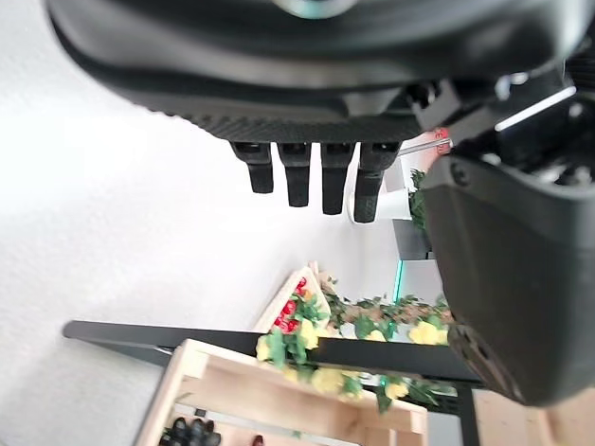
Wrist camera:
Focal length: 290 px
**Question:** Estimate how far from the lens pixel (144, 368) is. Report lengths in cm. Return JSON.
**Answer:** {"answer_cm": 67.9}

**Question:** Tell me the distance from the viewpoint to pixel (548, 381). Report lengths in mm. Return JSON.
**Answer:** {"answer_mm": 68}

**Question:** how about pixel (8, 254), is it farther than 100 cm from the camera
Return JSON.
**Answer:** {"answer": false}

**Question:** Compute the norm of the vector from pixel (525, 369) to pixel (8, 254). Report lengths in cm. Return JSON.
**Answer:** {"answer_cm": 71.0}

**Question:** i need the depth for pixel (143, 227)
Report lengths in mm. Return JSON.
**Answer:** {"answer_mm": 728}

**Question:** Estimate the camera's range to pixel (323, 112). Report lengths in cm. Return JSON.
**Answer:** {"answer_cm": 6.1}

